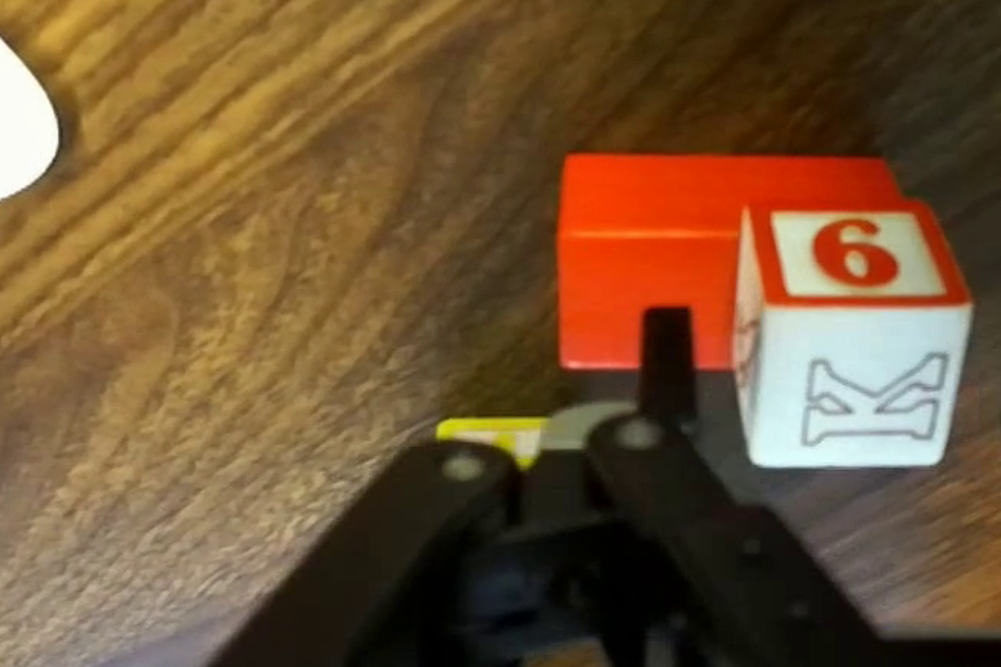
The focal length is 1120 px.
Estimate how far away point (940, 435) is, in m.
0.17
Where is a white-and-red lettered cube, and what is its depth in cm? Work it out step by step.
Pixel: (853, 299)
Edges: (850, 212), (854, 466)
Apparent span = √((854 − 850)² + (466 − 212)²) = 254 px
True span ≈ 3.8 cm
Depth = focal length × true span / apparent span = 1120 × 3.8 / 254 = 16.8 cm
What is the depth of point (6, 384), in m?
0.23
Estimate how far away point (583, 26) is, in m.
0.19
